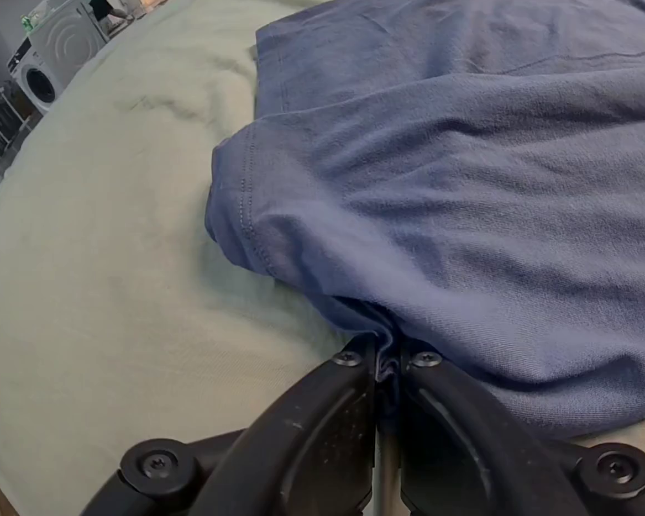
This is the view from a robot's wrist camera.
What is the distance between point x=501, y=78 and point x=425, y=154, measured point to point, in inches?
2.2 inches

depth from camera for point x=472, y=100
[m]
0.111 meters

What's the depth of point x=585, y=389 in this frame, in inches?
2.8 inches

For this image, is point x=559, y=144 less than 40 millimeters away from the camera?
No

